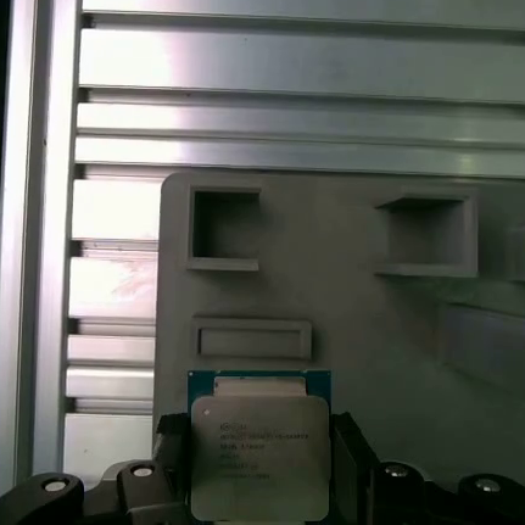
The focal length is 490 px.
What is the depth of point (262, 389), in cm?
15.2
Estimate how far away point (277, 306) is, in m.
0.242
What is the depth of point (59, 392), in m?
0.246
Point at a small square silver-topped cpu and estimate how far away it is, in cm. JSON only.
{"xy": [260, 453], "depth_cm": 14.4}
